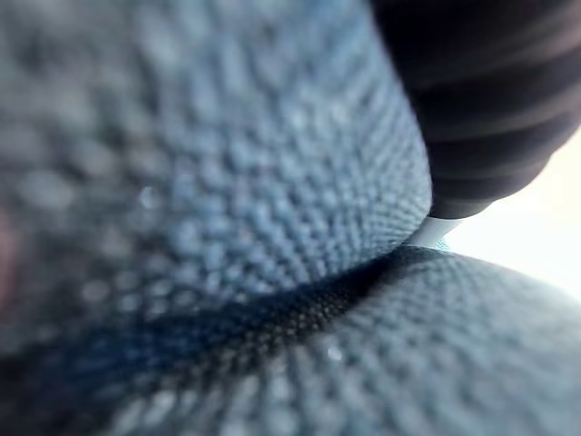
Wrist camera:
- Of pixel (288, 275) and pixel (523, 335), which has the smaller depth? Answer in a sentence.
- It looks like pixel (523, 335) is nearer.
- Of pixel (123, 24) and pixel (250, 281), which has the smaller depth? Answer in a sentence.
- It looks like pixel (123, 24) is nearer.
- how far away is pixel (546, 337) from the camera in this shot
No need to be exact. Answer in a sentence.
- The depth is 7 centimetres.
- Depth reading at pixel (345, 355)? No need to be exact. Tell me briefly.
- Looks like 6 centimetres.
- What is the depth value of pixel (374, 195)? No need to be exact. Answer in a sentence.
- The depth is 6 centimetres.
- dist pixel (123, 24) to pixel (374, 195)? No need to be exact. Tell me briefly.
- Somewhere around 5 centimetres.
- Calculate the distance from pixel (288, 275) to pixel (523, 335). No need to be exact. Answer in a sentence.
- It's about 6 centimetres.
